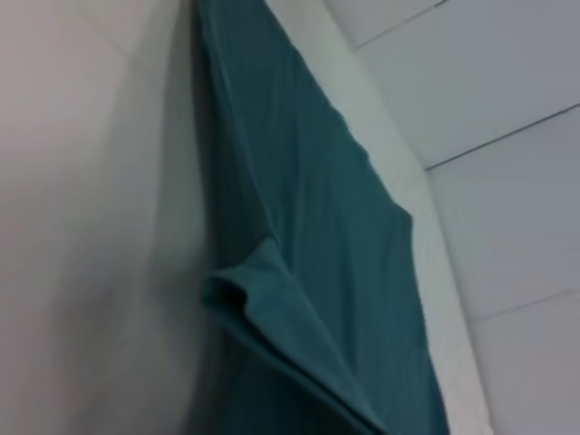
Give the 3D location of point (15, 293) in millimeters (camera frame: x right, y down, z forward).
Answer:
(-103, 28, 215)

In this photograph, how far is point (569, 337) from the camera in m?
0.93

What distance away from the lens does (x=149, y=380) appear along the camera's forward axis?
0.26 meters

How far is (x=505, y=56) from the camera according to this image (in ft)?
3.37

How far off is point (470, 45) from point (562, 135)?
27.8 centimetres

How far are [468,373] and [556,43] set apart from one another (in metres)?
0.61

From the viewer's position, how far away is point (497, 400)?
94.8 centimetres

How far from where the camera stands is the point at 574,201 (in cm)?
103.3

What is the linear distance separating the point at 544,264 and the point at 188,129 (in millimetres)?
844

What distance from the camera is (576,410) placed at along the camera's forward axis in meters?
0.87

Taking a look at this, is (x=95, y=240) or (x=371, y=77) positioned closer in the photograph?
(x=95, y=240)

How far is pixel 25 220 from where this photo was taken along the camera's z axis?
0.760 feet

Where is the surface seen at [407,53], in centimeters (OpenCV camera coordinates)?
(22.5, -30.8, 101.7)

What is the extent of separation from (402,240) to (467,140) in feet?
1.64

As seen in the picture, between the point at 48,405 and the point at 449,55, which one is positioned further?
the point at 449,55

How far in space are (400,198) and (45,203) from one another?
72.7 cm

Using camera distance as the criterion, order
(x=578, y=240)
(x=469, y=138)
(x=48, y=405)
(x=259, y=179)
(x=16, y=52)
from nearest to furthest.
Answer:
(x=48, y=405), (x=16, y=52), (x=259, y=179), (x=578, y=240), (x=469, y=138)

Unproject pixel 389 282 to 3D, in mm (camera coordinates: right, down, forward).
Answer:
(127, 74, 670)

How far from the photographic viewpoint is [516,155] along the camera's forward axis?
1146mm

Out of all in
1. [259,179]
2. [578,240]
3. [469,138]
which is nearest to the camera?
[259,179]

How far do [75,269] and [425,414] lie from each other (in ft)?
1.56

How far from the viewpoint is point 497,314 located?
3.342 ft

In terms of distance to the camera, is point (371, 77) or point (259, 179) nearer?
point (259, 179)
